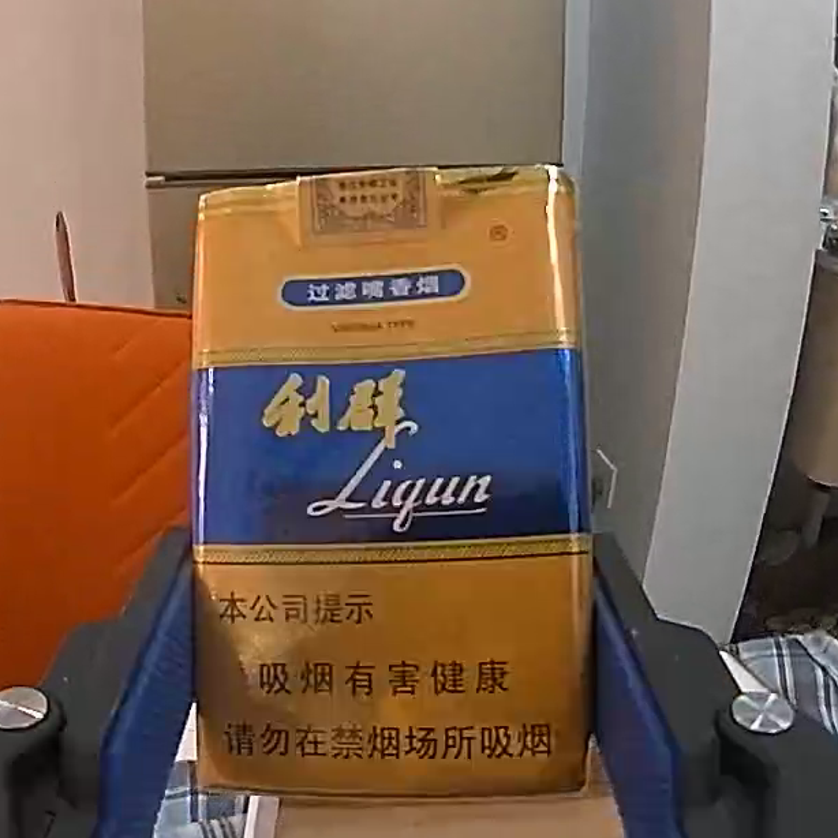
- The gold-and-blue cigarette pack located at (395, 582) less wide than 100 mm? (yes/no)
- Yes
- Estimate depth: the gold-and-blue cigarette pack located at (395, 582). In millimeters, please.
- I'd estimate 99 mm.
